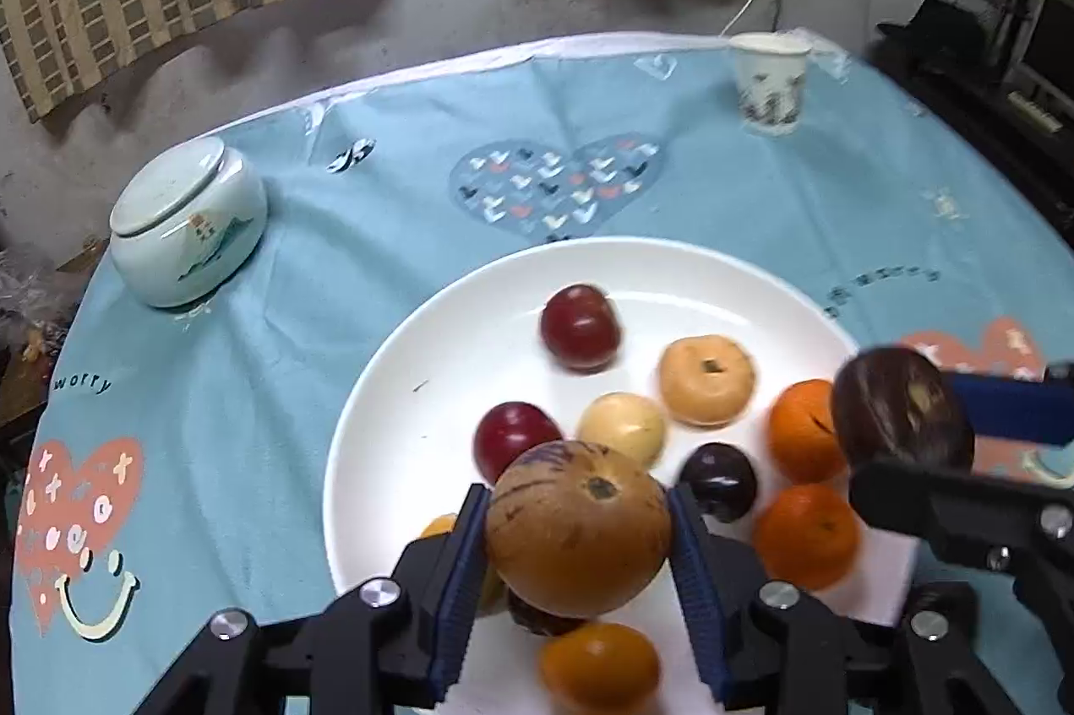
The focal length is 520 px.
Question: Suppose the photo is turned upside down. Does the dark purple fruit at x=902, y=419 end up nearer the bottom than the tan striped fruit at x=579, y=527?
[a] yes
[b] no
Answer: a

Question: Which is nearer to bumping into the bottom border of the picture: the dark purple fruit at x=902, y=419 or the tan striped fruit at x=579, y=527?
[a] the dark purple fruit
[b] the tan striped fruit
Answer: b

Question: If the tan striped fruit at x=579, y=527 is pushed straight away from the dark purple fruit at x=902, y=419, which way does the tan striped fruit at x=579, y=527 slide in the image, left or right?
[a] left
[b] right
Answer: a

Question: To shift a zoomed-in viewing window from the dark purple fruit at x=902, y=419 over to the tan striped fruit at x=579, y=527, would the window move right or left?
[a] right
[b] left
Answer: b

